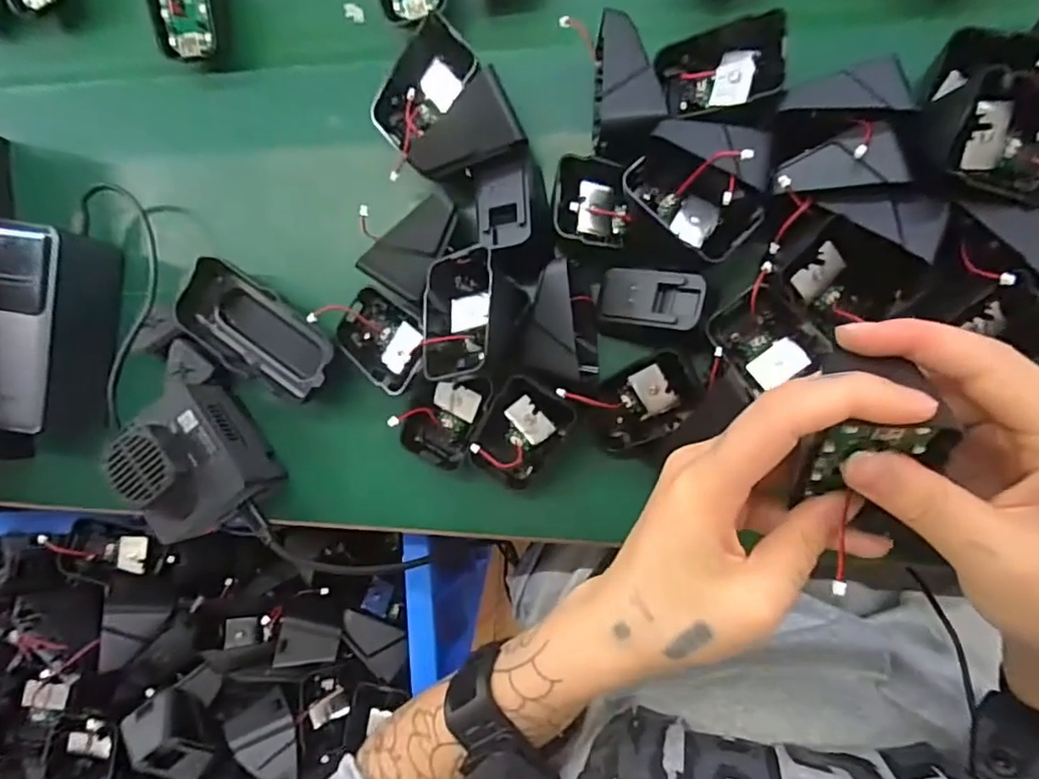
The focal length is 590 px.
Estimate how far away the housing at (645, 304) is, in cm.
32.8
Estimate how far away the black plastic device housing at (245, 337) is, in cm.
38.2
